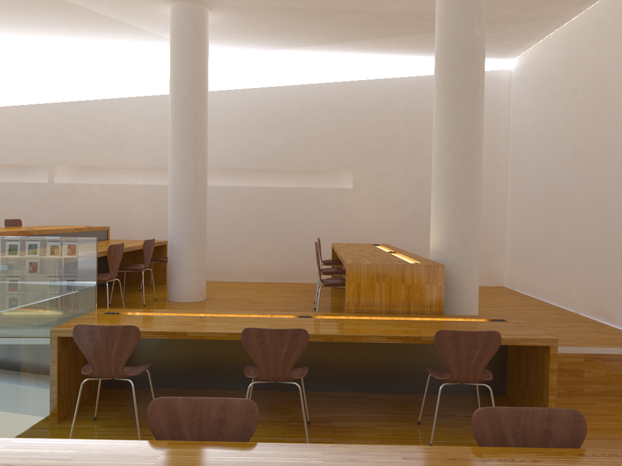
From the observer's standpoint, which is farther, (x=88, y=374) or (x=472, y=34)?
(x=472, y=34)

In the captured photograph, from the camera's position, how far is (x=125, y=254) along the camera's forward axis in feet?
23.9

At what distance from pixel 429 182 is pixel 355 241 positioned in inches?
53.6

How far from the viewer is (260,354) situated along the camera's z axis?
310 cm

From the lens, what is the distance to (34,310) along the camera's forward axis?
3.34m

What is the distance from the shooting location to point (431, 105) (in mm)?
7724

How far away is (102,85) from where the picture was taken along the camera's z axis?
309 inches

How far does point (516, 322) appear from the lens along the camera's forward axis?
12.7 feet

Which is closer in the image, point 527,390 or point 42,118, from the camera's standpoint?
point 527,390

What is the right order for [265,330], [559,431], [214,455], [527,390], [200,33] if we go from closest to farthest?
[214,455] → [559,431] → [265,330] → [527,390] → [200,33]

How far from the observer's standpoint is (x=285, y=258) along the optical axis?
7799mm

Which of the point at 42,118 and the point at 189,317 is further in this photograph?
the point at 42,118

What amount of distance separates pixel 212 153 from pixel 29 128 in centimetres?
266

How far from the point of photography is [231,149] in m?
7.75

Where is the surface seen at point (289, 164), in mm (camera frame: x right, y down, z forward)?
(-311, -984, 7760)

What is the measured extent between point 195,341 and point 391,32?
443 cm

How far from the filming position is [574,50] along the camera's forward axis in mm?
5815

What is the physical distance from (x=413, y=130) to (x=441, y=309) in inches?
164

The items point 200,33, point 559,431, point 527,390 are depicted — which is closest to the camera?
point 559,431

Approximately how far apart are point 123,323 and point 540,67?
5789 mm

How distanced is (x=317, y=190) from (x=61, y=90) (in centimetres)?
401

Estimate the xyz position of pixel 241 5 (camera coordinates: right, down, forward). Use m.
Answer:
(-0.76, -2.48, 5.87)

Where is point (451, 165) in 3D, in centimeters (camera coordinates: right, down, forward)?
(119, -57, 456)
